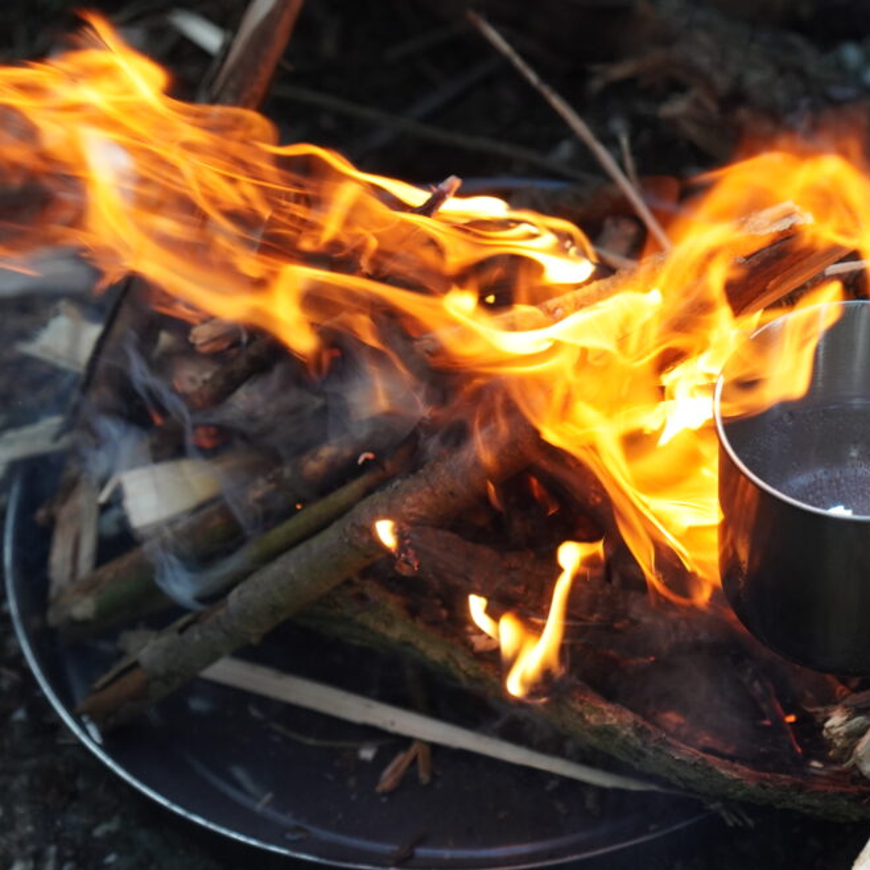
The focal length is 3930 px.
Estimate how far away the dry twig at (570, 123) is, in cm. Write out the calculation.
Endpoints: (471, 9), (670, 244)
Actual span ≈ 10.0 cm
Span in pixels = √((670 − 471)² + (244 − 9)²) = 308 px
Distance = focal length × actual span / span in pixels = 3930 × 10.0 / 308 = 127.6 cm
